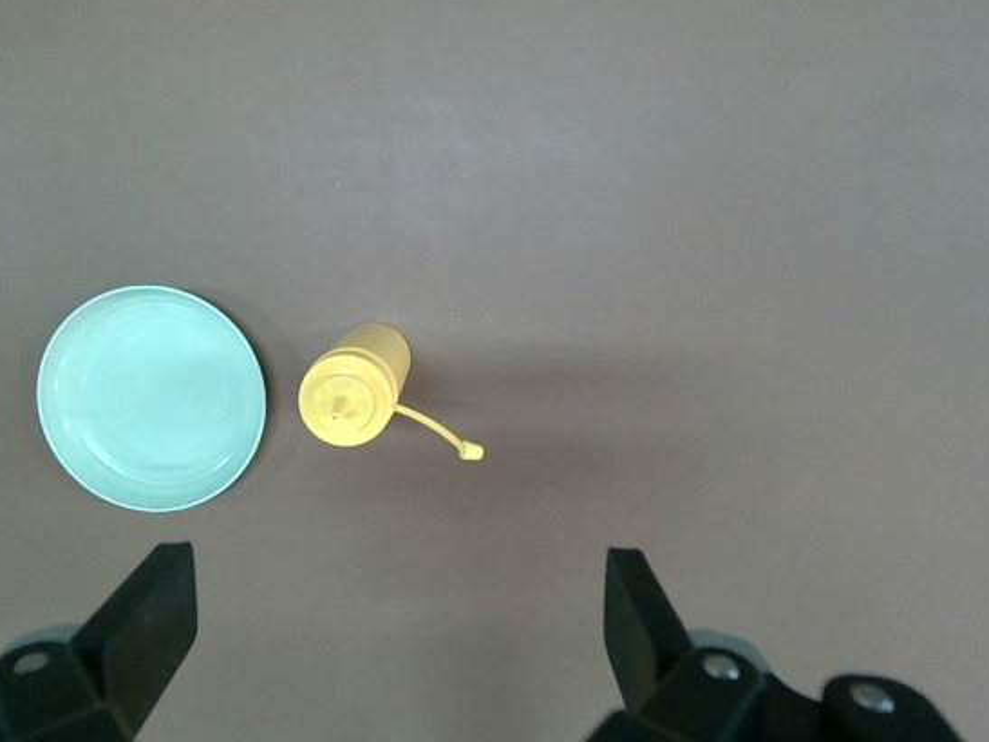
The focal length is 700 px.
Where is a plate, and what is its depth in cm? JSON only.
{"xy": [152, 397], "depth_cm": 61.6}
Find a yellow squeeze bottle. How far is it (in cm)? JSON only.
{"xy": [349, 393], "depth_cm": 44.7}
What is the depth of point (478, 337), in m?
0.615
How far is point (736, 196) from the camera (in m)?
0.602
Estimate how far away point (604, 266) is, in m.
0.608
